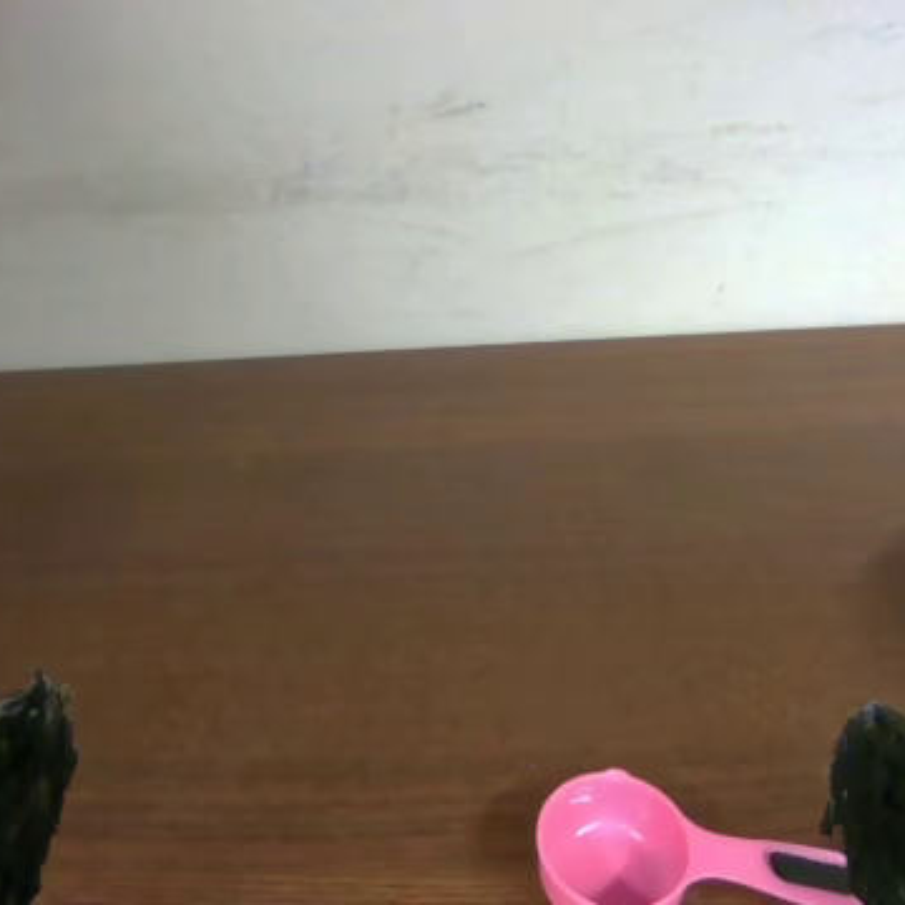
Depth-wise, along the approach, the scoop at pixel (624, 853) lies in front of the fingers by 102 millimeters.
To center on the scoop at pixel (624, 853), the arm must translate right.
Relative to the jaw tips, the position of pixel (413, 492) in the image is higher.
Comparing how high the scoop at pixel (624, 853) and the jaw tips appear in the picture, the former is lower.
